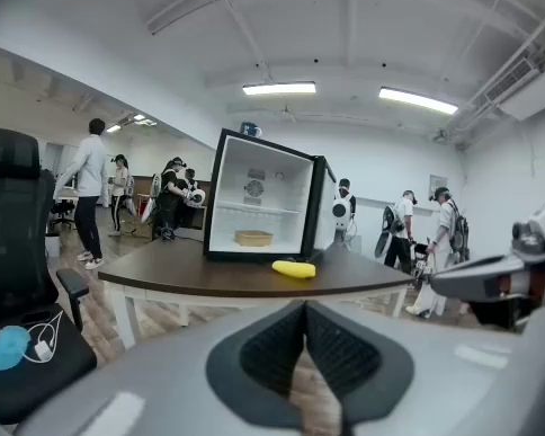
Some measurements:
Query: Depth reading at the corn at <296, 267>?
Result: 0.6 meters.
Query: Distance of point <179, 143> from the lens?
Result: 3.9 meters.
Query: need distance the corn at <296, 267> to point <369, 243>
Result: 3.4 meters.
Query: For this image, is point <203, 291> less than 0.7 meters away from the camera?
Result: Yes.
Query: Can you tell how far point <369, 243> is from the camera?
Result: 3.3 meters.
Query: what is distance of point <202, 133> to the camera
Result: 3.6 meters.
